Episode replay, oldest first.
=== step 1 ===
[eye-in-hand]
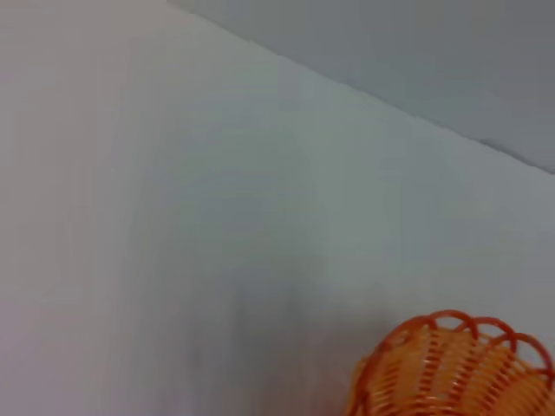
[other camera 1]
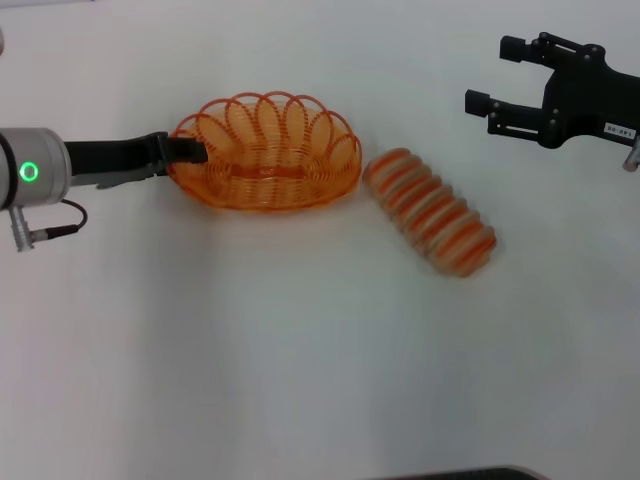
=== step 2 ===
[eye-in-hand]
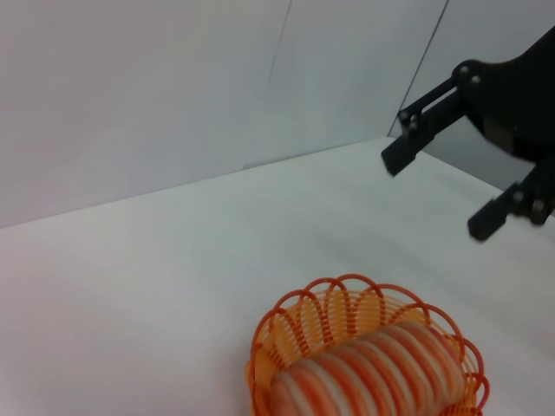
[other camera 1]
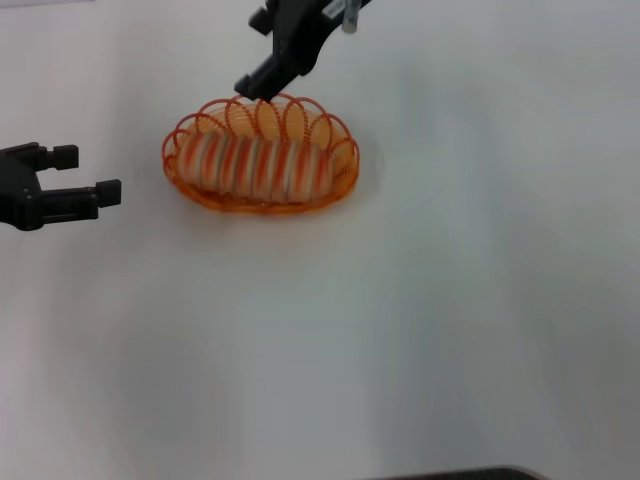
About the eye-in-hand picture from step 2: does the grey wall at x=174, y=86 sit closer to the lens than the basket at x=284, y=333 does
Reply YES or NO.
NO
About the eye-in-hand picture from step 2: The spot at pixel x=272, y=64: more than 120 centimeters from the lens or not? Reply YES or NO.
NO
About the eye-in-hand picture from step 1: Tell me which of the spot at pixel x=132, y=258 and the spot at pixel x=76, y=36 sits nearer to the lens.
The spot at pixel x=132, y=258
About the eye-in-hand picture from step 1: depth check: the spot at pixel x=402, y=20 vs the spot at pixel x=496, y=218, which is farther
The spot at pixel x=496, y=218
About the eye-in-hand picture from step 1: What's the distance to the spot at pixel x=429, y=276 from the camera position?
37.0 centimeters
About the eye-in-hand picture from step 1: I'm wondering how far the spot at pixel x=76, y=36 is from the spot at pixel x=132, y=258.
13.2 centimeters
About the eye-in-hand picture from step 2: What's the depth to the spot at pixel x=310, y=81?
65.8 centimeters
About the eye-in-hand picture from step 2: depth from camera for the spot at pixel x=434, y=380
32.1 centimeters
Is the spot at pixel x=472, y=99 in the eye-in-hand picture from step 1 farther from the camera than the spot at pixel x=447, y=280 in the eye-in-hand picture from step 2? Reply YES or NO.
NO
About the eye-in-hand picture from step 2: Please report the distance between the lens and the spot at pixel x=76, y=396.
32.9 centimeters
